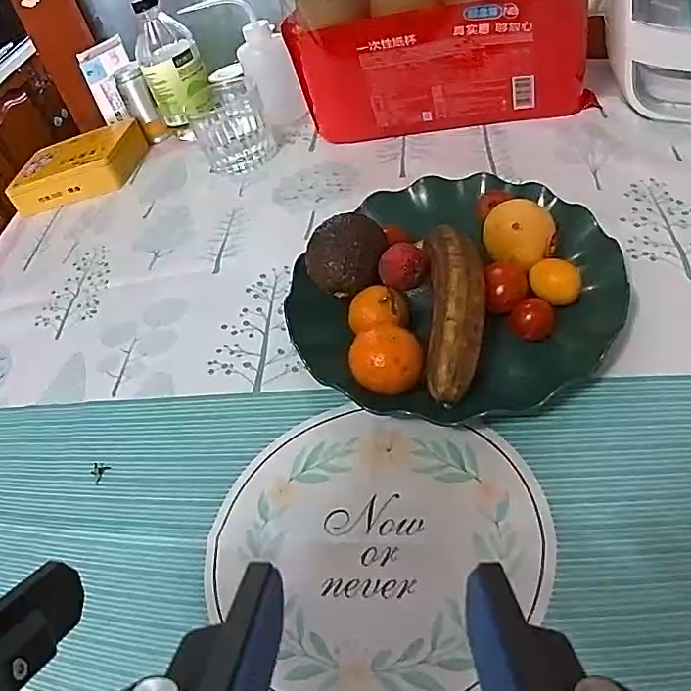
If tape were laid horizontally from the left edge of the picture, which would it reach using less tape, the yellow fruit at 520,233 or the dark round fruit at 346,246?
The dark round fruit
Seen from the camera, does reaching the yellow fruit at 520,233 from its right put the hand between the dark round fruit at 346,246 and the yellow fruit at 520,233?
No
